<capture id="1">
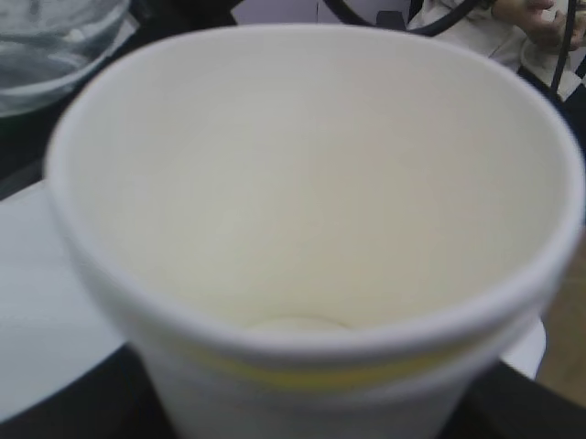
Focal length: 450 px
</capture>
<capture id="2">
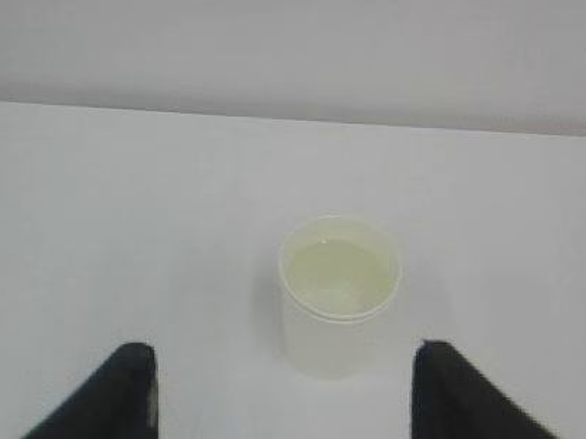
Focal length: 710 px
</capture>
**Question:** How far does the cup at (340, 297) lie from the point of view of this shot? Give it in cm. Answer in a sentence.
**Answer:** The depth is 46.1 centimetres.

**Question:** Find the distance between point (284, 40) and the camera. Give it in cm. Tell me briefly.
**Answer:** 58.9 centimetres from the camera.

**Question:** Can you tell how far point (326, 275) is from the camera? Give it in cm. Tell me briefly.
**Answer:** Roughly 45.8 centimetres.

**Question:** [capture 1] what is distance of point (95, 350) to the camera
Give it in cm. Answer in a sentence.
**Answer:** The depth is 26.6 centimetres.

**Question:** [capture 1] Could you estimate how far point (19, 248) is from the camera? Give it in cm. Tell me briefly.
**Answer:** About 33.8 centimetres from the camera.

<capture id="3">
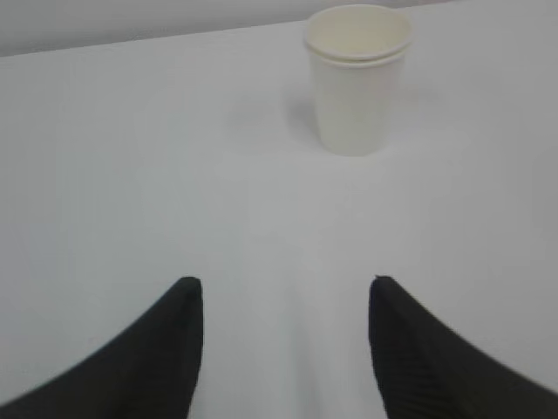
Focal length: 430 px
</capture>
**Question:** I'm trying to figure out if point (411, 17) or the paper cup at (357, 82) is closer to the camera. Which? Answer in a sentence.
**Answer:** Pretty sure it's the paper cup at (357, 82).

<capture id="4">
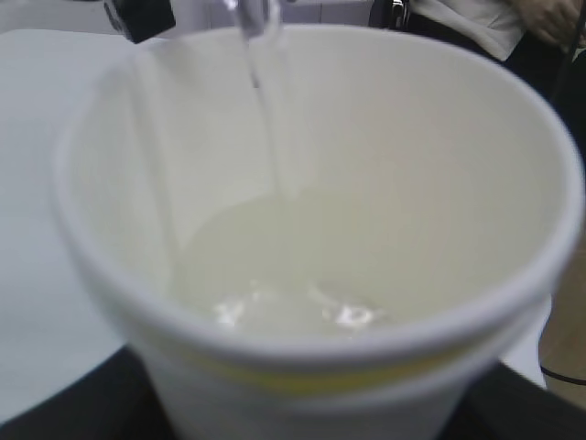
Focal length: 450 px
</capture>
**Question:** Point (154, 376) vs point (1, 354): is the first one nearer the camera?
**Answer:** Yep

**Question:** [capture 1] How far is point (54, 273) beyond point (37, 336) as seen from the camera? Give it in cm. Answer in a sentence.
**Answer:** Point (54, 273) sits 4.5 centimetres further back.

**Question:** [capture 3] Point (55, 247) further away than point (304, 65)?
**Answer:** Nope

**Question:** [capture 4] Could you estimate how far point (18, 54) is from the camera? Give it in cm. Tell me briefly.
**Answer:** 55.2 centimetres.

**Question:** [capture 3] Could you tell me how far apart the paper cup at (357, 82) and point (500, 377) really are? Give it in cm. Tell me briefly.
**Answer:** Roughly 22.8 centimetres.

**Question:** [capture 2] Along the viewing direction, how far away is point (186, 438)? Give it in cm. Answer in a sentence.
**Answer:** The camera is 42.3 centimetres from point (186, 438).

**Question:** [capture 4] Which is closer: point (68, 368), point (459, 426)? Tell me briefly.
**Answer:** Point (459, 426).

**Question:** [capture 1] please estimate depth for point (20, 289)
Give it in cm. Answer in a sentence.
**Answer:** I'd estimate 30.3 centimetres.

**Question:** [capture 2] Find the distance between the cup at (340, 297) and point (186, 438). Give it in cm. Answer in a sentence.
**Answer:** It's about 12.9 centimetres.

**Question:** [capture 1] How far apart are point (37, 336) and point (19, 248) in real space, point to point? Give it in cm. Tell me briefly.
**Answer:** About 9.5 centimetres apart.

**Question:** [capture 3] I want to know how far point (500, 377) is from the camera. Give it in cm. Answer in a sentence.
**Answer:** It's 7.1 centimetres away.

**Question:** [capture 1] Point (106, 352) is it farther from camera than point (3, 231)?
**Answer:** Nope

